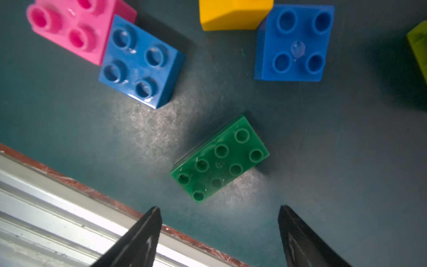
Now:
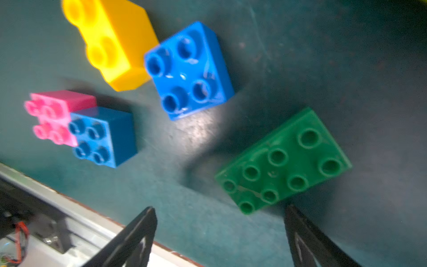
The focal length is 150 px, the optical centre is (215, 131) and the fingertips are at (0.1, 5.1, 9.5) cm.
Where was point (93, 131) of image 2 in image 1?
[157, 53]
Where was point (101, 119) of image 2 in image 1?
[167, 44]
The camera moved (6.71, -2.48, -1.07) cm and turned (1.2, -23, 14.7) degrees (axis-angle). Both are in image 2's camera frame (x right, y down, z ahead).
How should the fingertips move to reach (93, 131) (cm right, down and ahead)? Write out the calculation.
In image 1: (157, 53)
Lens distortion: small
Without the rotation = (157, 53) rotated by (-1.2, 23, -14.7) degrees = (204, 72)
Disparity in x = 204 − 93 = 111 px
Pixels from centre = 204 − 215 = -11 px
Depth = (focal length × move right − pixels from centre × move ahead) / disparity = (150 × 6.71 − (-11) × (-1.07)) / 111 = (1006.5 − 11.77) / 111 = 994.73 / 111 = 9.0 cm
Right of the camera = (x − centre x) × depth / focal length = (93 − 215) × 9.0 / 150 = -7.3 cm
Down from the camera = (y − centre y) × depth / focal length = (131 − 131) × 9.0 / 150 = 0.0 cm
From the fingertips = (right, down, depth) − fingertips = (-7.3, 0.0, 9.0) − (0.1, 5.1, 9.5) = (-7.4, -5.1, -0.5) cm
Between the fingers? no
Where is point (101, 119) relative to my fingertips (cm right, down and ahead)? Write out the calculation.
In image 1: (167, 44)
Lens distortion: small
Without the rotation = (167, 44) rotated by (-1.2, 23, -14.7) degrees = (210, 60)
Disparity in x = 210 − 101 = 109 px
Pixels from centre = 210 − 215 = -5 px
Depth = (focal length × move right − pixels from centre × move ahead) / disparity = (150 × 6.71 − (-5) × (-1.07)) / 109 = (1006.5 − 5.35) / 109 = 1001.15 / 109 = 9.2 cm
Right of the camera = (x − centre x) × depth / focal length = (101 − 215) × 9.2 / 150 = -7.0 cm
Down from the camera = (y − centre y) × depth / focal length = (119 − 131) × 9.2 / 150 = -0.7 cm
From the fingertips = (right, down, depth) − fingertips = (-7.0, -0.7, 9.2) − (0.1, 5.1, 9.5) = (-7.1, -5.8, -0.3) cm
Between the fingers? no
